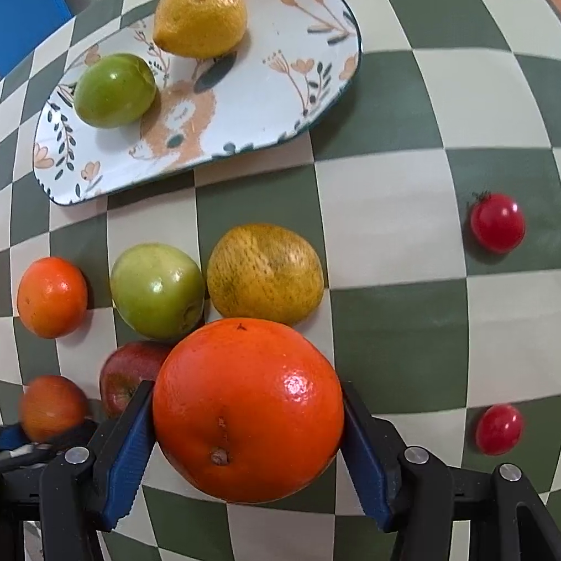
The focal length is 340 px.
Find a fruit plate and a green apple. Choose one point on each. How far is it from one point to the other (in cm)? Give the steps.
Fruit plate: at (295, 62), depth: about 18.0 cm
Green apple: at (157, 287), depth: about 18.0 cm
Offset in the image plane: about 16.7 cm
Depth offset = 18.0 - 18.0 = 0.0 cm
Distance = sqrt(offset in the image plane^2 + depth offset^2) = sqrt(16.7^2 + 0.0^2) = 16.7 cm
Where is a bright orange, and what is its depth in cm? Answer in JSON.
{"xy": [246, 397], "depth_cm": 8.2}
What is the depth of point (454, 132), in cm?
15.6
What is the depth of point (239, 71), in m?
0.195
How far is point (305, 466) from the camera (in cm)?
8.3
